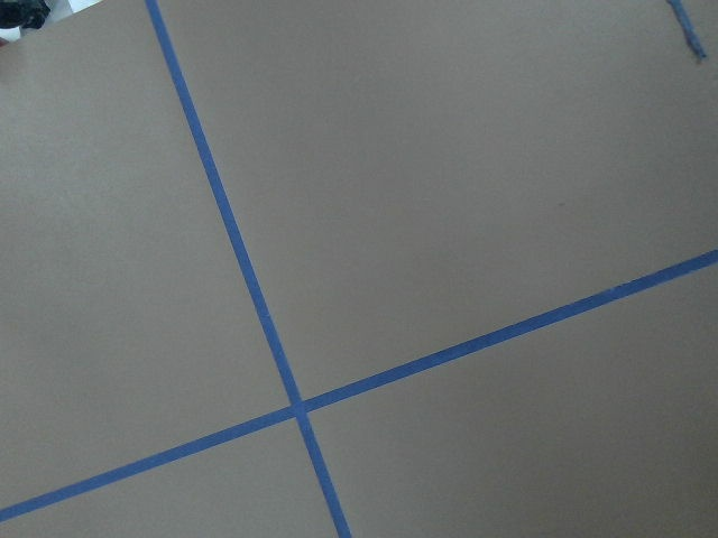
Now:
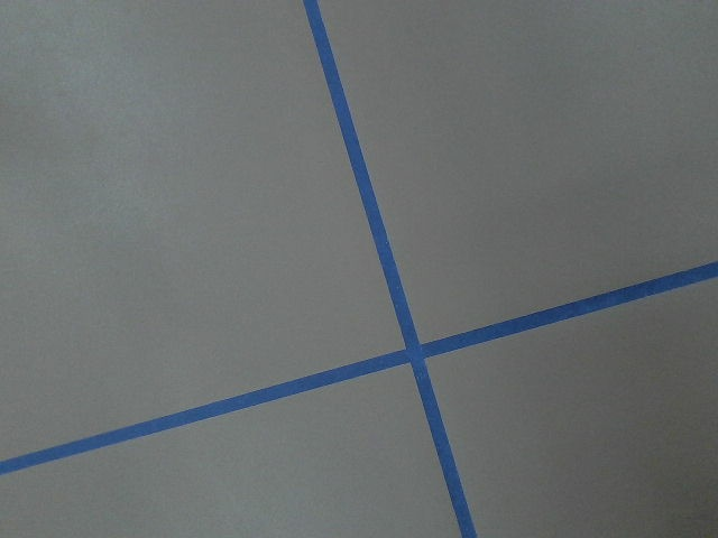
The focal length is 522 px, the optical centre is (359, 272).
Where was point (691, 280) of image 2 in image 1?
[519, 332]
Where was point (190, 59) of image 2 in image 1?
[93, 169]
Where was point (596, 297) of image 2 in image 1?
[443, 351]
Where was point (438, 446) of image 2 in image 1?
[323, 488]
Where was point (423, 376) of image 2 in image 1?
[307, 428]
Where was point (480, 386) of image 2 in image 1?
[355, 433]
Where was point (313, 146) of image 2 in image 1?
[202, 237]
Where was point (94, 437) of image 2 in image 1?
[29, 503]
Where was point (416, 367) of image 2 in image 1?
[301, 420]
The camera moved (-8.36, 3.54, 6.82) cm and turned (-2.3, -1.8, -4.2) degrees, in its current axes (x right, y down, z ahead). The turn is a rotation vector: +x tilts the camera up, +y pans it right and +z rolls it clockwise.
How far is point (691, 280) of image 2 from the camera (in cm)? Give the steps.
Same point in image 1: (519, 332)
Lens distortion: small
Corrected for the turn = (519, 332) rotated by (2.3, 1.8, 4.2) degrees = (532, 324)
Parallax in x = 532 − 691 = -159 px
Pixels from centre = 532 − 359 = 173 px
Depth = (focal length × move right − pixels from centre × move ahead) / parallax = (522 × (-8.36) − 173 × 6.82) / (-159) = (-4363.92 − 1179.86) / (-159) = -5543.78 / (-159) = 34.9 cm
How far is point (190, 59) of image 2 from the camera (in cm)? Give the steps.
Same point in image 1: (93, 169)
Lens distortion: small
Corrected for the turn = (93, 169) rotated by (2.3, 1.8, 4.2) degrees = (120, 130)
Parallax in y = 130 − 59 = 71 px
Pixels from centre = 130 − 272 = -142 px
Depth = (focal length × move down − pixels from centre × move ahead) / parallax = (522 × 3.54 − (-142) × 6.82) / 71 = (1847.88 − (-968.44)) / 71 = 2816.32 / 71 = 39.7 cm
